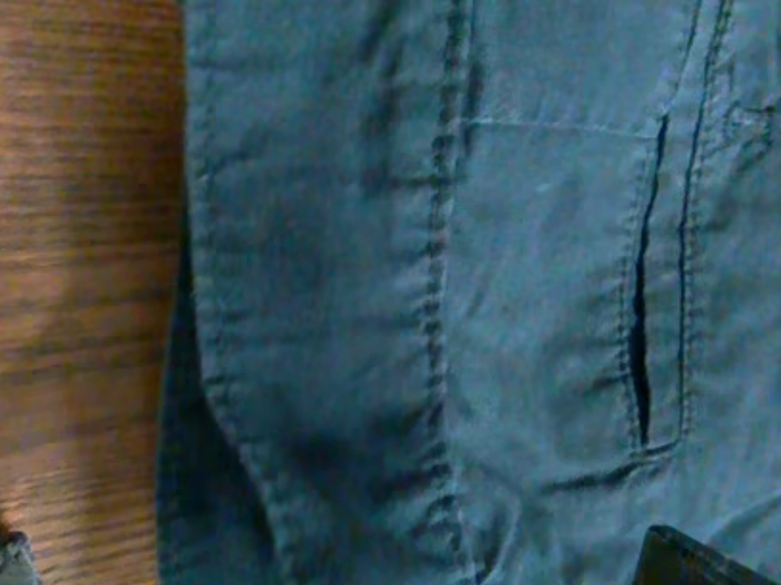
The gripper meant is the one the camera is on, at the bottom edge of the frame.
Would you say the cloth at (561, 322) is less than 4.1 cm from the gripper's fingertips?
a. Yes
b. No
b.
